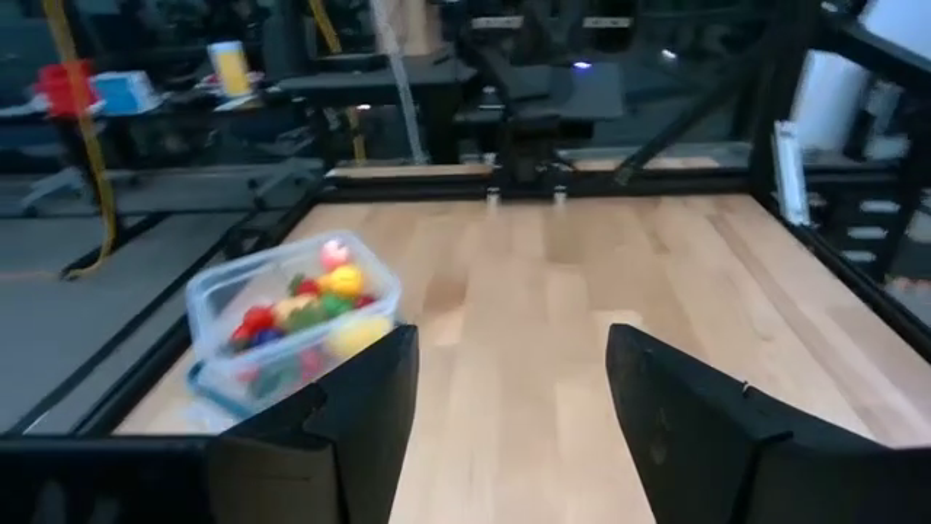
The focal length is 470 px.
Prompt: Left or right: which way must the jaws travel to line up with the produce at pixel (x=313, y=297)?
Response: left

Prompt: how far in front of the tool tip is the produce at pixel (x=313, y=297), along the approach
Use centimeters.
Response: 32

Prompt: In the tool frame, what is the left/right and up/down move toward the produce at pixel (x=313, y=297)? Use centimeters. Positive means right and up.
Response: [-16, -13]

